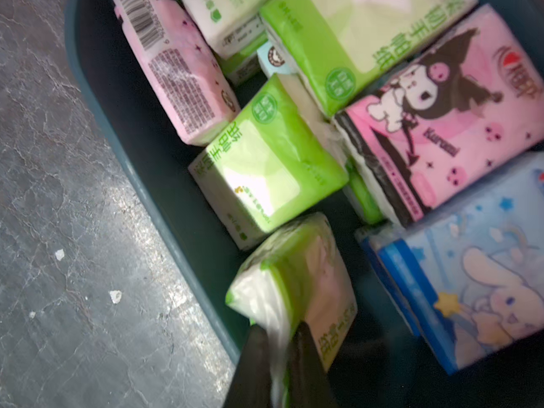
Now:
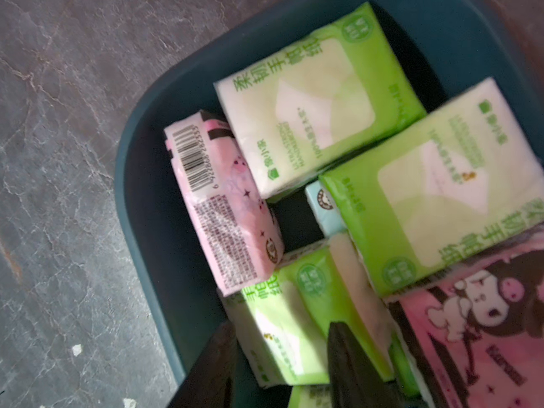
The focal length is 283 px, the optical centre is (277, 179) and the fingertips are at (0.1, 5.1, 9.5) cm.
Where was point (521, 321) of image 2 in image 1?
[450, 98]
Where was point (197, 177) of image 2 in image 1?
[148, 36]
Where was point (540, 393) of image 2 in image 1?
[473, 159]
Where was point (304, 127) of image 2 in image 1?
out of view
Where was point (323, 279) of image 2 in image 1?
[274, 103]
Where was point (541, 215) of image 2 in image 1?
[458, 5]
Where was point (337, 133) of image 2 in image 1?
out of view
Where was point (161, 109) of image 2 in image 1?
out of view
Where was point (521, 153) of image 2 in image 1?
out of view
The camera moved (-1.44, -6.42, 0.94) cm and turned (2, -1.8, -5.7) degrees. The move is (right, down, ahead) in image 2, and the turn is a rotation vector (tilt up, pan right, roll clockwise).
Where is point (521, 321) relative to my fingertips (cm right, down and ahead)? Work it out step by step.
In image 1: (450, 98)
Lens distortion: small
With the camera's turn undone = (450, 98) rotated by (-2, 1.8, 5.7) degrees = (468, 125)
Shift in y = 125 − 321 = -196 px
Pixels from centre = 125 − 179 = -54 px
Depth = (focal length × move down − pixels from centre × move ahead) / shift = (283 × (-6.42) − (-54) × 0.94) / (-196) = (-1816.86 − (-50.76)) / (-196) = -1766.1 / (-196) = 9.0 cm
Right of the camera ≈ 7.8 cm
Down from the camera ≈ 4.2 cm
From the fingertips = (right, down, depth) − fingertips = (7.8, 4.2, 9.0) − (0.1, 5.1, 9.5) = (7.7, -0.9, -0.5) cm
Is that point where the fingertips would close? no
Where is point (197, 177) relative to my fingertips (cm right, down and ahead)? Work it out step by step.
In image 1: (148, 36)
Lens distortion: small
With the camera's turn undone = (148, 36) rotated by (-2, 1.8, 5.7) degrees = (175, 39)
Shift in y = 39 − 177 = -138 px
Pixels from centre = 39 − 179 = -140 px
Depth = (focal length × move down − pixels from centre × move ahead) / shift = (283 × (-6.42) − (-140) × 0.94) / (-138) = (-1816.86 − (-131.6)) / (-138) = -1685.26 / (-138) = 12.2 cm
Right of the camera = (x − centre x) × depth / focal length = (197 − 277) × 12.2 / 283 = -3.4 cm
Down from the camera = (y − centre y) × depth / focal length = (177 − 179) × 12.2 / 283 = -0.1 cm
From the fingertips = (right, down, depth) − fingertips = (-3.4, -0.1, 12.2) − (0.1, 5.1, 9.5) = (-3.5, -5.2, 2.7) cm
Is that point where the fingertips would close? no
